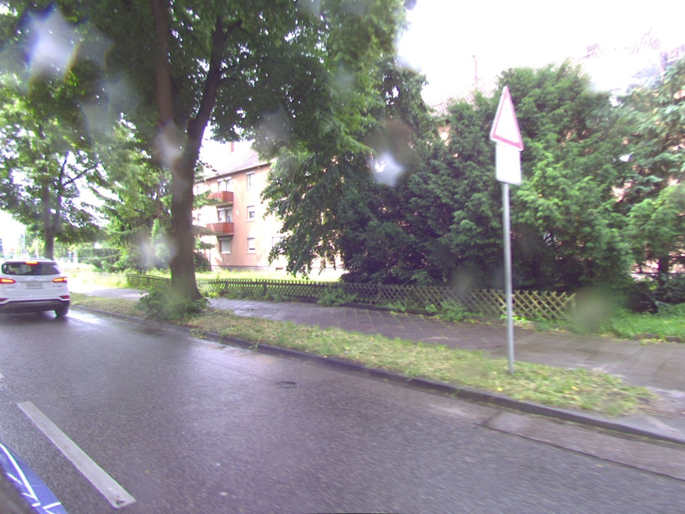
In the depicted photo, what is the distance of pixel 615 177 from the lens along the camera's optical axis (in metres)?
9.06

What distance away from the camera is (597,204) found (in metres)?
8.08

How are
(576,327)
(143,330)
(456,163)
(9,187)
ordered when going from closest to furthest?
(576,327) < (143,330) < (456,163) < (9,187)

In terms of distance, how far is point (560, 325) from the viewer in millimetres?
8182

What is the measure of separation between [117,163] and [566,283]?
18368mm

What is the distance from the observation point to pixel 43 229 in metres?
19.5

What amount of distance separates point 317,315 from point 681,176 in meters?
9.17

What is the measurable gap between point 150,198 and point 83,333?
2714cm

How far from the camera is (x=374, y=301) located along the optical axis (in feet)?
41.0

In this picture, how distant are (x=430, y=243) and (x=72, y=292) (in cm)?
957

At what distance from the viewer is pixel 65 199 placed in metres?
21.1

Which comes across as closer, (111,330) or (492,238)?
(492,238)

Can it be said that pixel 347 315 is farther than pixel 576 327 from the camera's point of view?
Yes

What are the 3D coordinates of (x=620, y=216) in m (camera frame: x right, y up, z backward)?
(6.08, 0.86, -9.13)

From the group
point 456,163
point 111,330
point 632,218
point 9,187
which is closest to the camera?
point 632,218

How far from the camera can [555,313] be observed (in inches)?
329

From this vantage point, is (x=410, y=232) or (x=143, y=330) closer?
(x=143, y=330)

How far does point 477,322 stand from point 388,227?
4573 mm

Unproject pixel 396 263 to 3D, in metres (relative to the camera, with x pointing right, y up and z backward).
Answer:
(1.70, -0.19, -13.40)

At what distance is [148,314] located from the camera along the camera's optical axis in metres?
10.8

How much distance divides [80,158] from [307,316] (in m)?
19.0

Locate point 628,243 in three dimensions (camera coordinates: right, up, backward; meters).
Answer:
(5.22, 0.24, -7.64)

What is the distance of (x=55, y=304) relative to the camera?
439 inches
